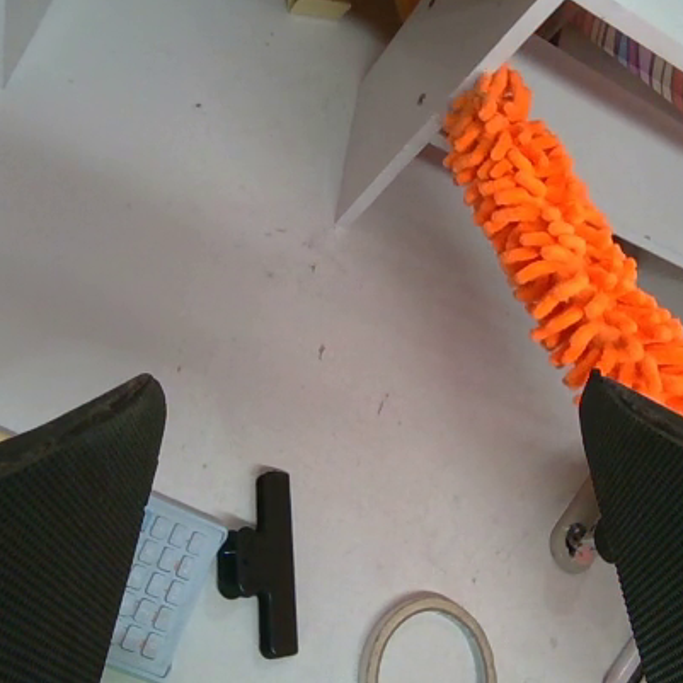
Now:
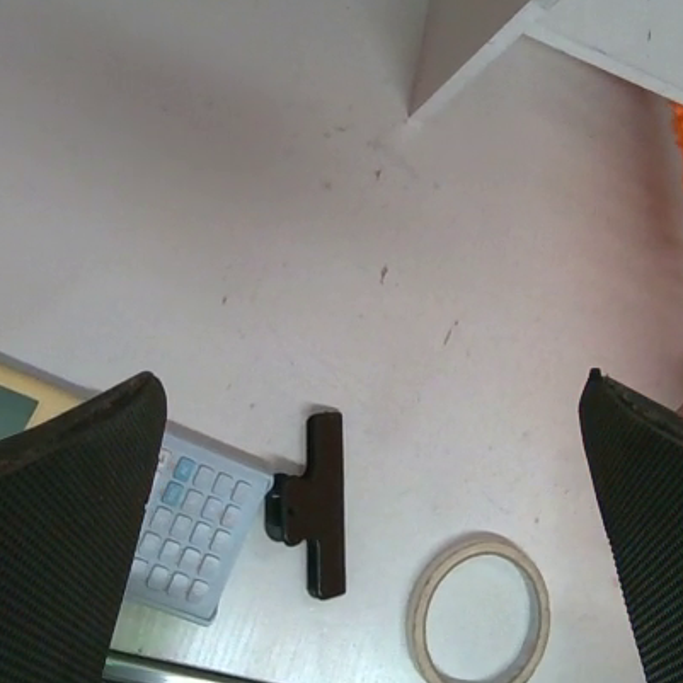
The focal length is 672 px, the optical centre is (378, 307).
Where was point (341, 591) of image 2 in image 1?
[293, 650]
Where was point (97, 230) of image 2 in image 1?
[64, 304]
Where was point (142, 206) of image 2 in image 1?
[106, 285]
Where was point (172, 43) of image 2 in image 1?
[137, 156]
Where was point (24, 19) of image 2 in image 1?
[9, 130]
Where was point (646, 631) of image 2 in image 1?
on the gripper
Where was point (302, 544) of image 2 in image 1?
[254, 600]
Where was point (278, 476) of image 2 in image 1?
[231, 531]
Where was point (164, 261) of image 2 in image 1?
[124, 333]
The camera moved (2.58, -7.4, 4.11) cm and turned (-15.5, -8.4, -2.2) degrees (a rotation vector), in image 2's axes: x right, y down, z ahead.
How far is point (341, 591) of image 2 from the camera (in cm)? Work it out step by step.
Same point in image 1: (293, 650)
Lens distortion: small
Corrected for the turn = (293, 650) rotated by (15.5, 8.4, 2.2) degrees = (387, 441)
Parallax in y = 441 - 591 = -150 px
Pixels from centre = 441 - 307 = 134 px
Depth = (focal length * move down - pixels from centre * move ahead) / parallax = (672 * (-7.4) - 134 * 4.11) / (-150) = (-4972.8 - 550.74) / (-150) = -5523.54 / (-150) = 36.8 cm
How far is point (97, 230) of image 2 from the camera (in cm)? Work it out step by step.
Same point in image 1: (64, 304)
Lens distortion: small
Corrected for the turn = (64, 304) rotated by (15.5, 8.4, 2.2) degrees = (172, 112)
Parallax in y = 112 - 230 = -118 px
Pixels from centre = 112 - 307 = -195 px
Depth = (focal length * move down - pixels from centre * move ahead) / parallax = (672 * (-7.4) - (-195) * 4.11) / (-118) = (-4972.8 - (-801.45)) / (-118) = -4171.35 / (-118) = 35.4 cm
